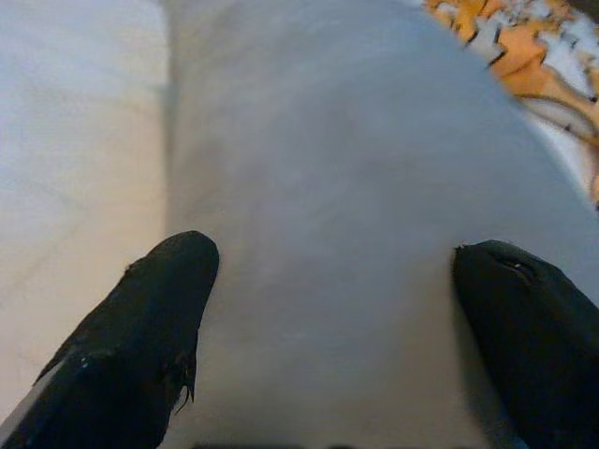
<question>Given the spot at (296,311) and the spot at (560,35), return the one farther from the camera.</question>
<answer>My answer is the spot at (560,35).</answer>
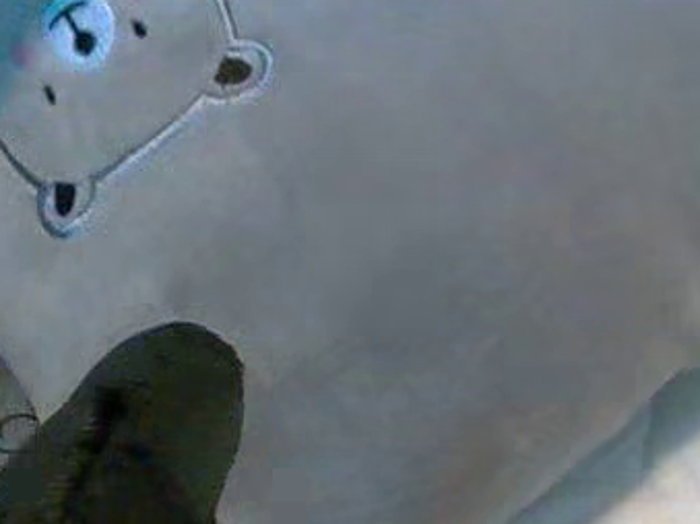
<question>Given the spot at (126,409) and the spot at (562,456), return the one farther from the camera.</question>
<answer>My answer is the spot at (562,456).</answer>
